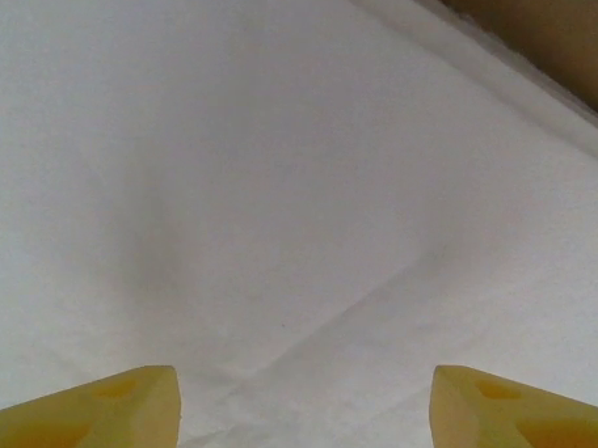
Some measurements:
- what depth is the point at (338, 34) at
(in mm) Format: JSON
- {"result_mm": 91}
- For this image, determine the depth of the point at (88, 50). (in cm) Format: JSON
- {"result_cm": 9.0}
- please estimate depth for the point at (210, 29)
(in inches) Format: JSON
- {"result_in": 3.5}
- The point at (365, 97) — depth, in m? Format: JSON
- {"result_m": 0.095}
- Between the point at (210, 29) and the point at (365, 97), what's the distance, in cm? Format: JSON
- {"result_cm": 3.1}
